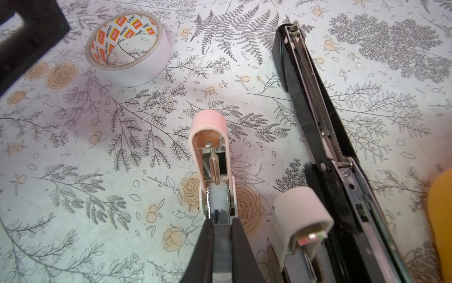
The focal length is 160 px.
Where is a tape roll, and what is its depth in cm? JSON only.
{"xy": [127, 48], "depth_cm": 21.1}
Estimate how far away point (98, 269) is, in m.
0.126
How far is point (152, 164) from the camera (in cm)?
15.3
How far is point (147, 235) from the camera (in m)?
0.132
